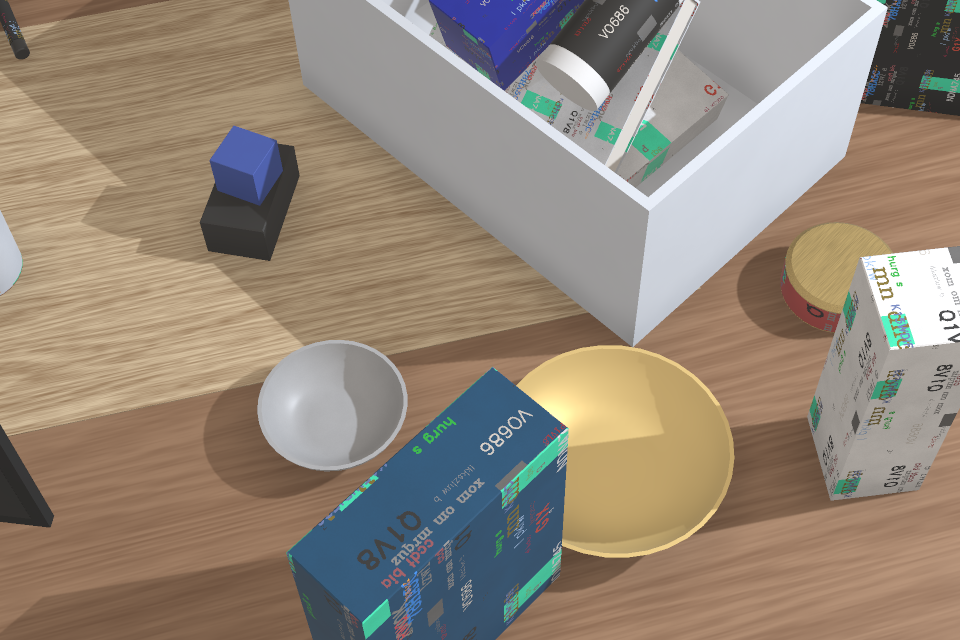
1. Edge to edge, how wide is the bowl at x=332, y=405 in millimeters?
107 millimetres
2. How far should the jaws open to grab the block at x=246, y=165 in millimeters?
53 millimetres
3. whats closer to the camera the block at x=246, y=165 or the box at x=890, y=374
The box
